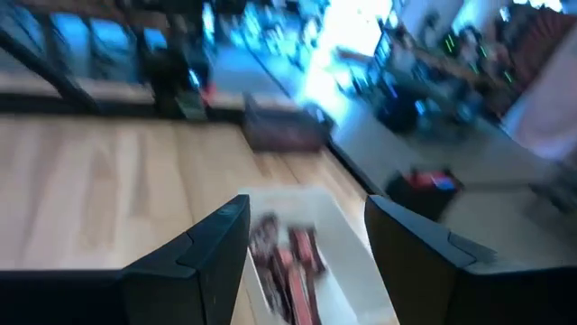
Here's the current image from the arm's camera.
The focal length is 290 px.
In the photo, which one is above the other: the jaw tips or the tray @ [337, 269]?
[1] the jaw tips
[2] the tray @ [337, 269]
1
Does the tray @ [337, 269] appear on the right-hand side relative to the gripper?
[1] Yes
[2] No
1
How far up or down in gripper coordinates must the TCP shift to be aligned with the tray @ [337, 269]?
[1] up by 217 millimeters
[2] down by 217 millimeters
2
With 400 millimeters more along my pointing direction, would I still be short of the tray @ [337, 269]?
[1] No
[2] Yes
1
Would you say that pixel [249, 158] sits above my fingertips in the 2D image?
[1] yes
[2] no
1
